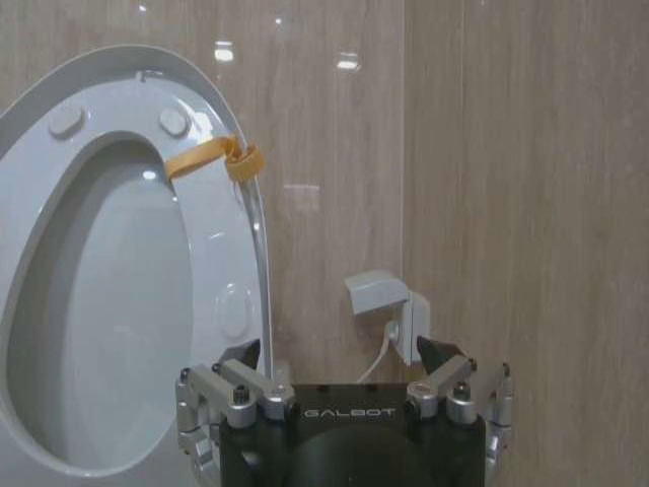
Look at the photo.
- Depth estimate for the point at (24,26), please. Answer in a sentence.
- The point at (24,26) is at a depth of 63.5 cm.
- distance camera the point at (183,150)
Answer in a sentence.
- The camera is separated from the point at (183,150) by 41.2 cm.
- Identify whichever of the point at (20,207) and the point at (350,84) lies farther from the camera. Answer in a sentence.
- Between the point at (20,207) and the point at (350,84), the more distant from the lens is the point at (350,84).
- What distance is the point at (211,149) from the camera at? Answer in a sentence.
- Along the camera's viewing axis, the point at (211,149) is 41.1 cm out.
